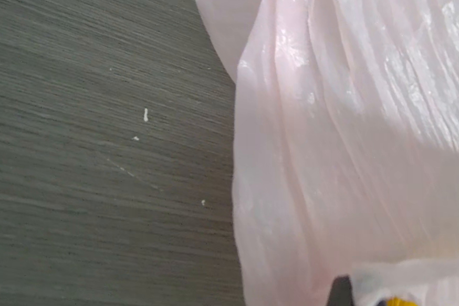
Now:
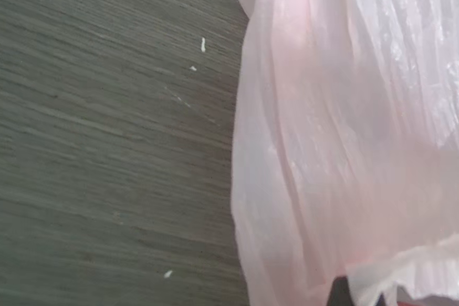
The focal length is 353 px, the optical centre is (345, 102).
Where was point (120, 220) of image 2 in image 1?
[61, 294]
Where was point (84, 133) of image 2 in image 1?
[24, 211]
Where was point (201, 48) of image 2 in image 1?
[143, 118]
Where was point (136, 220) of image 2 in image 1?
[78, 291]
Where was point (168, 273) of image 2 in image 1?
out of view
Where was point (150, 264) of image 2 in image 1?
out of view
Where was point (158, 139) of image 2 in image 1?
[100, 210]
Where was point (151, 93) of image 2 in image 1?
[93, 166]
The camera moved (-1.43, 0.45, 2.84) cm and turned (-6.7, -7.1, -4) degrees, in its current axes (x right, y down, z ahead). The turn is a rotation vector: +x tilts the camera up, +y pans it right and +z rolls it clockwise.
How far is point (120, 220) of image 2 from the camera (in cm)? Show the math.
Same point in image 1: (61, 294)
Lens distortion: small, but non-square pixels can throw off triangulation
Depth by eye ≈ 15.2 cm
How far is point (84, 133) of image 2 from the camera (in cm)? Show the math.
Same point in image 1: (24, 211)
Lens distortion: small, but non-square pixels can throw off triangulation
Depth by eye ≈ 16.2 cm
